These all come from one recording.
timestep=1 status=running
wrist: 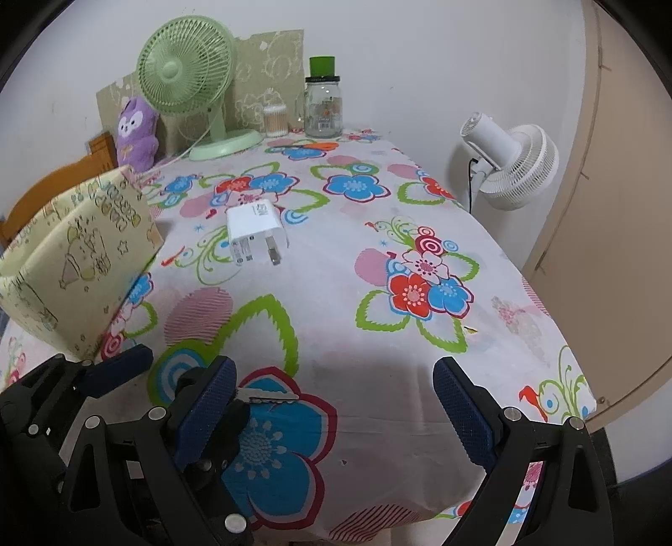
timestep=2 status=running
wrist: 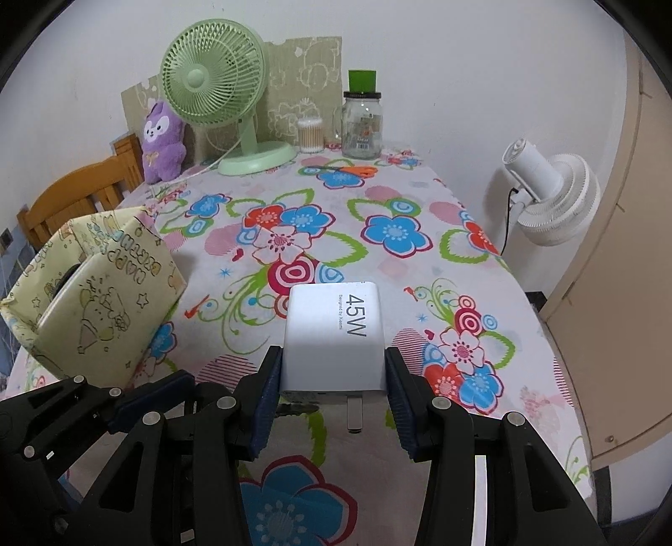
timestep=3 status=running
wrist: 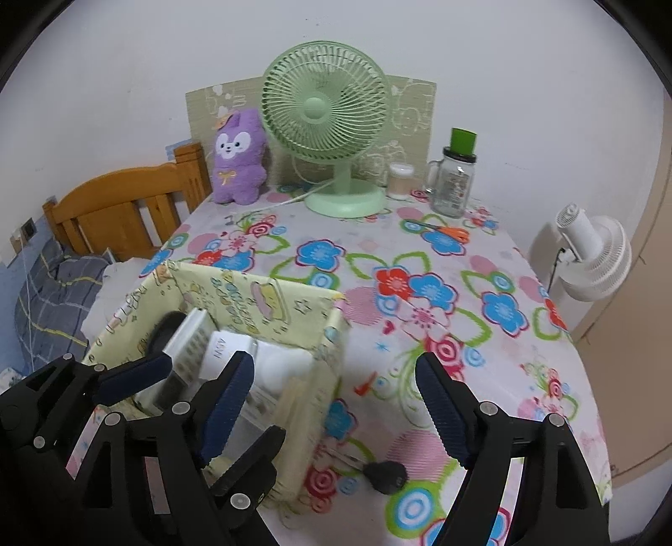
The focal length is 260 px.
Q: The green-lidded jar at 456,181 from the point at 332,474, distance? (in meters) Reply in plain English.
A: The point at 332,474 lies at a distance from the green-lidded jar at 456,181 of about 0.512 m.
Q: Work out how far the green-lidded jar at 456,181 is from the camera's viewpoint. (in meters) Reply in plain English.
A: From where the picture was taken, the green-lidded jar at 456,181 is about 0.438 m away.
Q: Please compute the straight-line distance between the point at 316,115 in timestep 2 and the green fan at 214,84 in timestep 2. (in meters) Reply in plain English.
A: As the crow flies, the point at 316,115 in timestep 2 to the green fan at 214,84 in timestep 2 is 0.288 m.
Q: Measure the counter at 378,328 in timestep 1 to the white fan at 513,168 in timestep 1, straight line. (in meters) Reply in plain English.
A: The estimated distance from the white fan at 513,168 in timestep 1 to the counter at 378,328 in timestep 1 is 0.625 m.
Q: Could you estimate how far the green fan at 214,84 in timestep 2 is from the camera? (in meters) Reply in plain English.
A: From the lens, the green fan at 214,84 in timestep 2 is about 0.279 m away.
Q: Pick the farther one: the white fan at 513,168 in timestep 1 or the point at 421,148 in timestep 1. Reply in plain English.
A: Between the point at 421,148 in timestep 1 and the white fan at 513,168 in timestep 1, the one that lies farther from the camera is the point at 421,148 in timestep 1.
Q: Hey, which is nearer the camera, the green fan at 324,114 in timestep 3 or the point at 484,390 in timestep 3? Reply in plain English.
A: Comparing the green fan at 324,114 in timestep 3 and the point at 484,390 in timestep 3, the smaller distance from the camera belongs to the point at 484,390 in timestep 3.
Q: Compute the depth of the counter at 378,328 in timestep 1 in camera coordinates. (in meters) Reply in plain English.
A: The distance between the lens and the counter at 378,328 in timestep 1 is 0.161 m.
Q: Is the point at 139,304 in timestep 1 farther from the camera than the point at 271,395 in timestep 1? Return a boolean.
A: True
